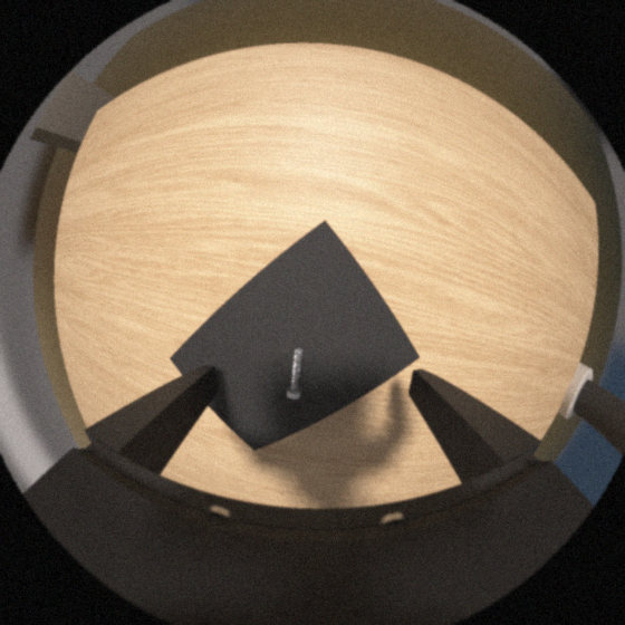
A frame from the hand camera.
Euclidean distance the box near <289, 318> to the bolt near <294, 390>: 3.8 cm
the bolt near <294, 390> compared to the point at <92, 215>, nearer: The bolt near <294, 390>
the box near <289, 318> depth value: 10.6 cm
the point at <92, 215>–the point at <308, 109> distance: 25.8 cm
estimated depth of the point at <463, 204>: 11.4 cm
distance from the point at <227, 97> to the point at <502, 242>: 26.1 cm
